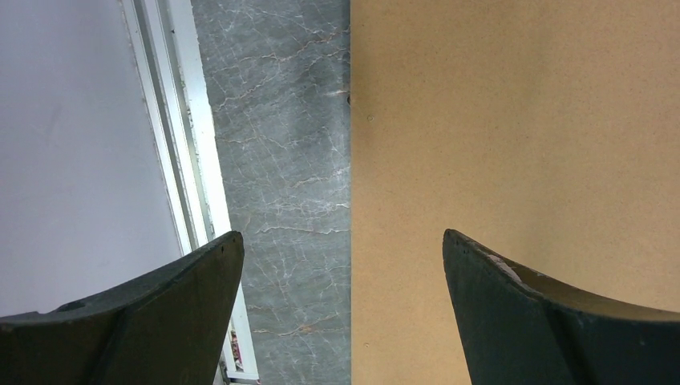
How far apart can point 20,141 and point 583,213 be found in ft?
1.152

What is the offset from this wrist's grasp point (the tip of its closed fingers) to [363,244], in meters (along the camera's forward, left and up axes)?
(0.111, -0.016, -0.019)

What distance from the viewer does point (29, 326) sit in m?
0.048

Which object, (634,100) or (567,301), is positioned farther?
(634,100)

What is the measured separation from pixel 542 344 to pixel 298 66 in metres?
0.201

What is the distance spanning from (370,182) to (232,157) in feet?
0.332

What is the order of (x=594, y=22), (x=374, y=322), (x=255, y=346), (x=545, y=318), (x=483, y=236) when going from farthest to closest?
(x=255, y=346) > (x=374, y=322) > (x=483, y=236) > (x=594, y=22) > (x=545, y=318)

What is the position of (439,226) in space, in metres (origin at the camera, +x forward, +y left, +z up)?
(0.247, -0.067, -0.023)

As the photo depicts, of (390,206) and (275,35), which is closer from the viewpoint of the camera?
(275,35)

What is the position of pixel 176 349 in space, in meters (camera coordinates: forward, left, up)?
(0.089, 0.044, -0.040)

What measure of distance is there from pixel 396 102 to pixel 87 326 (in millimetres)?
195

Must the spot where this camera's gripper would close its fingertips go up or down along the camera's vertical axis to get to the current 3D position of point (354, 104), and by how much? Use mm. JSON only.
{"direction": "up", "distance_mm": 76}

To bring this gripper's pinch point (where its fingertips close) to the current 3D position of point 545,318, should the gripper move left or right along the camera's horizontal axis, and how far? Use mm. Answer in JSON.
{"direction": "right", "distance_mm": 44}

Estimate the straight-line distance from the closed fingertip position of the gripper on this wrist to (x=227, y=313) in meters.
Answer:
0.053

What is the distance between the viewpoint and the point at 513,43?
198mm

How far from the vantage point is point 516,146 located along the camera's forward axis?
21.9cm

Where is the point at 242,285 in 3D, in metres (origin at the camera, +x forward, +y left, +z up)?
(0.295, 0.088, -0.078)

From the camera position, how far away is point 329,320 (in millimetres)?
297

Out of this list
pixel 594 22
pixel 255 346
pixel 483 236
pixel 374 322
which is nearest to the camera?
pixel 594 22

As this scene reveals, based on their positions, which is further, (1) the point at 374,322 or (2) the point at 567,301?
(1) the point at 374,322

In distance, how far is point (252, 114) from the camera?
238 millimetres

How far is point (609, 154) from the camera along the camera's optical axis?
213mm

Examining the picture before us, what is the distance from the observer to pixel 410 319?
280 millimetres

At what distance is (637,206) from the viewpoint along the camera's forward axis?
223 millimetres

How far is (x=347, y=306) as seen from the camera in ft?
0.948

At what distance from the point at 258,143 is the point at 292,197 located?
0.046 meters

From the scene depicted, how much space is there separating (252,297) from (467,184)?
0.200m
